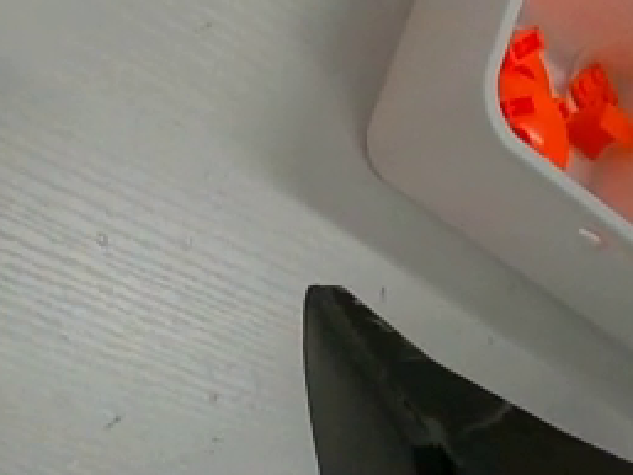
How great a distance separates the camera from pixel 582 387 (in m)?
0.332

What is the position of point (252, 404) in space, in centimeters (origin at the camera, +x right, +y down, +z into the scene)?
(-1.8, 4.4, 25.8)

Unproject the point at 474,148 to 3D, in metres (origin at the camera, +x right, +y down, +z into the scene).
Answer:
(0.039, -0.022, 0.248)

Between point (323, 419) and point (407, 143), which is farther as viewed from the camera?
point (407, 143)

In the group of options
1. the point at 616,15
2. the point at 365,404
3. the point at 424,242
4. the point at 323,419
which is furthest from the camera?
the point at 616,15

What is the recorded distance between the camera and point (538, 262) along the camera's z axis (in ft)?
0.990

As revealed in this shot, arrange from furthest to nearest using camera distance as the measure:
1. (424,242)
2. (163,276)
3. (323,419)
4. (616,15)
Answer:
(616,15) > (424,242) > (163,276) > (323,419)

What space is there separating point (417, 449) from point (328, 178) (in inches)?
7.78

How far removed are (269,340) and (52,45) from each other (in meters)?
0.097

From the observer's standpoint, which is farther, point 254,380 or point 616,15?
point 616,15

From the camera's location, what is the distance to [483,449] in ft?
0.285

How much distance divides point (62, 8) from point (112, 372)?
93 millimetres

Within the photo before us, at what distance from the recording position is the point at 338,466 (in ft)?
0.408

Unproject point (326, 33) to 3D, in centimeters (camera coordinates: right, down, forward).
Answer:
(0.2, -6.1, 28.7)

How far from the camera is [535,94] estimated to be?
0.982 ft

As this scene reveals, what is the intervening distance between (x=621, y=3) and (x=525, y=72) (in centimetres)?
3.9

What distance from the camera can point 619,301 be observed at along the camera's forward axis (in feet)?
1.002

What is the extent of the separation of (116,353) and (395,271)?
0.093 metres

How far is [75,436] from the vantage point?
0.750 feet

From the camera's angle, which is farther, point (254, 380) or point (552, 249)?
point (552, 249)

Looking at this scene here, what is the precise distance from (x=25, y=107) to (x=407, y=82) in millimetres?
109

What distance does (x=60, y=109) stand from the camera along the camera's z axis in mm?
235

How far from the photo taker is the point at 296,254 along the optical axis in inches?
10.70
